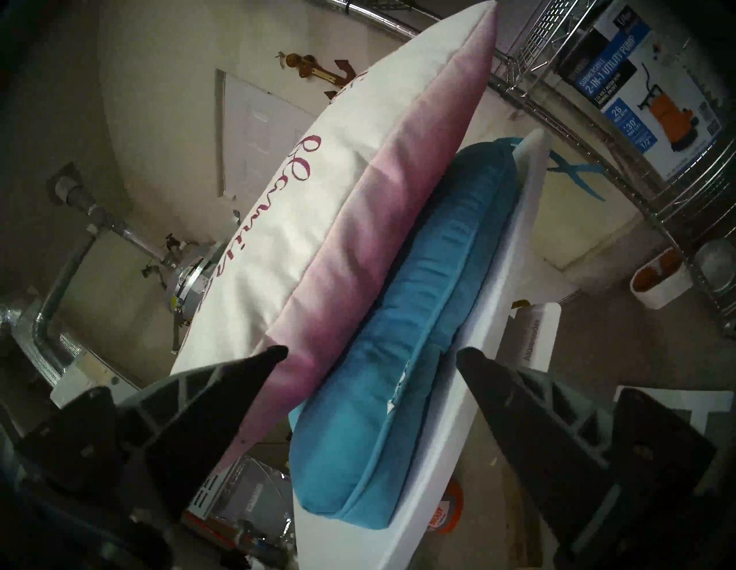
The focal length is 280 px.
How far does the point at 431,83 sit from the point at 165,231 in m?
2.950

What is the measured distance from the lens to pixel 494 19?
0.191 m

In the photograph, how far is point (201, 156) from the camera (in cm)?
159.0

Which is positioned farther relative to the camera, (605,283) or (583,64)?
(605,283)

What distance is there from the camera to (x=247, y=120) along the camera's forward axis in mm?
1315

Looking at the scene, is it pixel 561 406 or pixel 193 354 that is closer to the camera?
pixel 561 406

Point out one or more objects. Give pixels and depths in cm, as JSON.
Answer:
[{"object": "cushion", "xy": [398, 191], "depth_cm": 20.3}]

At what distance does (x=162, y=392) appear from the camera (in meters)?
0.067

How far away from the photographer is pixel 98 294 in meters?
1.904

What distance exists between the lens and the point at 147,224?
93.38 inches

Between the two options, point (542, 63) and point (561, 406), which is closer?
point (561, 406)

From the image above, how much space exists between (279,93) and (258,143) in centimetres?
35.2

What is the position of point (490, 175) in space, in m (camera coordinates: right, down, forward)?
(0.130, -0.112, 0.280)

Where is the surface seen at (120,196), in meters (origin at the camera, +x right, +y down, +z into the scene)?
(-2.160, -0.759, 2.110)

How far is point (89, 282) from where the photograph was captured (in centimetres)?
190.7

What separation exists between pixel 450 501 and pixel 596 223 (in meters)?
1.377

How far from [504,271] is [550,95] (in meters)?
0.920

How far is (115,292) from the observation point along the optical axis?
1981 millimetres
